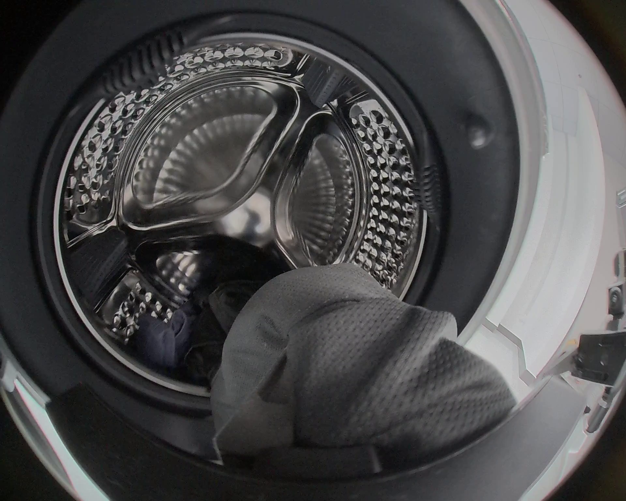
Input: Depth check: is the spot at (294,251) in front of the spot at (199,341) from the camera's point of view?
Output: No.
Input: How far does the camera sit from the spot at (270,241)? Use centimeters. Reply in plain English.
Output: The z-distance from the camera to the spot at (270,241) is 31 cm.
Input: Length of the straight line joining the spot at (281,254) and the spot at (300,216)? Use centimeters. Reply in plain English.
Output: From the spot at (281,254) to the spot at (300,216) it is 8 cm.
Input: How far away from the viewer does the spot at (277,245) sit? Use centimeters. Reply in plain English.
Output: The z-distance from the camera to the spot at (277,245) is 31 cm.
